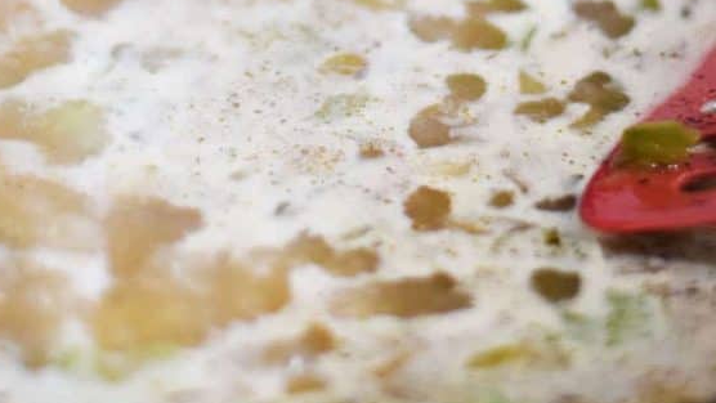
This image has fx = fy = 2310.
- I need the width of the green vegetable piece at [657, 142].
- 1.1 centimeters.
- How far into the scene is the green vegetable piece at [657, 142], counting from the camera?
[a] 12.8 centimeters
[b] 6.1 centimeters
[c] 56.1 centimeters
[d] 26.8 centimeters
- [c]
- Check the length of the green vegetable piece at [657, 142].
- 1.9 centimeters.
